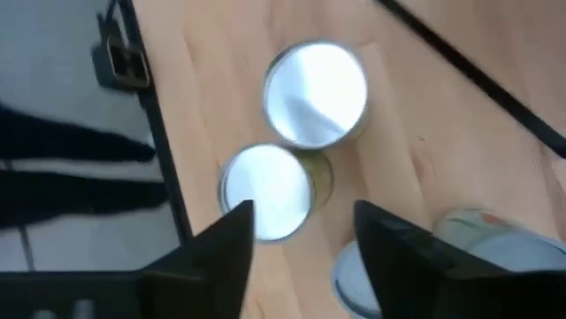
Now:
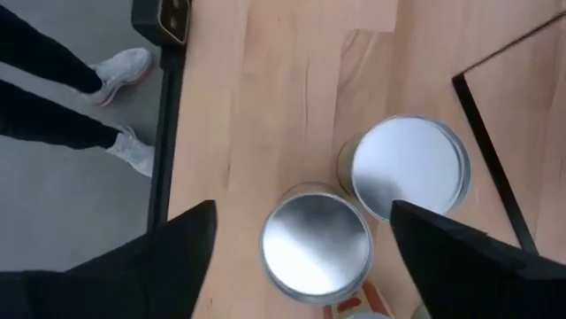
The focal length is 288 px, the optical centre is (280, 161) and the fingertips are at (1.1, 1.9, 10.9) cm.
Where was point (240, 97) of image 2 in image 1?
[204, 105]
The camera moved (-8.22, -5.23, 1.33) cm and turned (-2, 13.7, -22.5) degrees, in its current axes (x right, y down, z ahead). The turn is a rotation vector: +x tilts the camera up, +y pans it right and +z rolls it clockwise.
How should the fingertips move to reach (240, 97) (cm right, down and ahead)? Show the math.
Same point in image 1: (204, 105)
Lens distortion: small
Without the rotation = (204, 105) rotated by (2, -13.7, 22.5) degrees = (158, 48)
Disparity in x = 158 - 240 = -82 px
Pixels from centre = 158 - 280 = -122 px
Depth = (focal length * move right - pixels from centre * move ahead) / disparity = (288 * (-8.22) - (-122) * 1.33) / (-82) = (-2367.36 - (-162.26)) / (-82) = -2205.1 / (-82) = 26.9 cm
Right of the camera = (x - centre x) * depth / focal length = (240 - 280) * 26.9 / 288 = -3.7 cm
Down from the camera = (y - centre y) * depth / focal length = (97 - 161) * 26.9 / 288 = -6.0 cm
Offset = (right, down, depth) - fingertips = (-3.7, -6.0, 26.9) - (1.1, 1.9, 10.9) = (-4.8, -7.9, 16.0) cm
Would closing now pinch that exact spot? no
